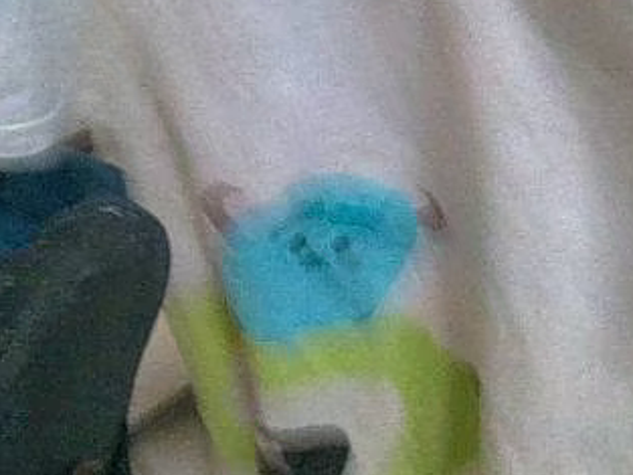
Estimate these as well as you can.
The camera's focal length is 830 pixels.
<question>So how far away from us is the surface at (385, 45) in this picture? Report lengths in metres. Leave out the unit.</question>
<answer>0.321</answer>
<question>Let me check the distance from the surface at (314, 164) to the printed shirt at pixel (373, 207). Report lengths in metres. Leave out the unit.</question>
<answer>0.033</answer>
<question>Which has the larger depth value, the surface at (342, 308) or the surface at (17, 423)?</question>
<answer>surface at (342, 308)</answer>
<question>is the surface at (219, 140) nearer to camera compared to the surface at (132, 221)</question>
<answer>no</answer>
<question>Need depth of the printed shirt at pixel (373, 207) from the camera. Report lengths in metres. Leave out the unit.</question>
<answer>0.369</answer>
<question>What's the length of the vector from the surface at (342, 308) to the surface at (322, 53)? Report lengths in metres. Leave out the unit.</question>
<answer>0.131</answer>
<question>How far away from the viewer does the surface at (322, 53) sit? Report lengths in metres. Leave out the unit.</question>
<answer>0.333</answer>
